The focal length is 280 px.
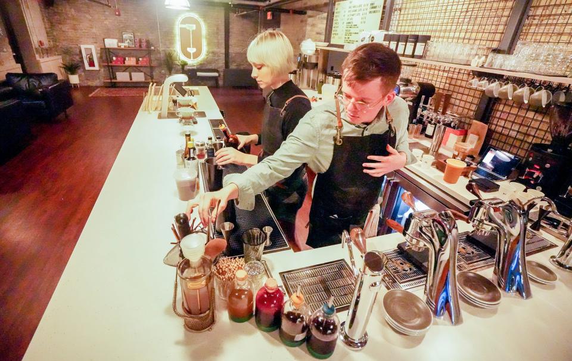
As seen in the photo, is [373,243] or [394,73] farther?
[373,243]

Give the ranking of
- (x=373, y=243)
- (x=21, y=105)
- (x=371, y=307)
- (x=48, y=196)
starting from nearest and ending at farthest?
(x=371, y=307) < (x=373, y=243) < (x=48, y=196) < (x=21, y=105)

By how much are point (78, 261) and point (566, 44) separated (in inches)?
126

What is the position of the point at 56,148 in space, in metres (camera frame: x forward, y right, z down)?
(4.63, -3.81, -0.52)

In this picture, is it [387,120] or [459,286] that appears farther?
[387,120]

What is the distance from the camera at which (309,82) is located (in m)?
5.23

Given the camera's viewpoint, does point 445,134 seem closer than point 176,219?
No

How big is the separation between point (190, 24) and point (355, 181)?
420 inches

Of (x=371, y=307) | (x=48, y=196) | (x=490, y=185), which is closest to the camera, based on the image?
(x=371, y=307)

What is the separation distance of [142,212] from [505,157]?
2.62m

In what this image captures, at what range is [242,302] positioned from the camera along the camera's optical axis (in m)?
0.90

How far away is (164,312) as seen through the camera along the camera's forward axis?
955mm

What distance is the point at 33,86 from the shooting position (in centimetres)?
566

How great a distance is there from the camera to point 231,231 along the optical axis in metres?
1.33

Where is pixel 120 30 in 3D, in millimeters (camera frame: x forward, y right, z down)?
(9188, -5443, -4923)

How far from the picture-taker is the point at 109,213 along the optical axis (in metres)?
1.46

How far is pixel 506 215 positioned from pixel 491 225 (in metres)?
0.06

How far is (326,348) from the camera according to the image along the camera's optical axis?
2.68ft

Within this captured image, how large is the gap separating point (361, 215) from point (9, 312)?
253 cm

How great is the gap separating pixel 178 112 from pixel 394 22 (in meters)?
2.91

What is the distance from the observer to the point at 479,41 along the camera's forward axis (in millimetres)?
2564

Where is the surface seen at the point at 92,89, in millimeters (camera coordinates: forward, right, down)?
(9070, -6284, -2963)

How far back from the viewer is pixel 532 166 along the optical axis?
1967 mm
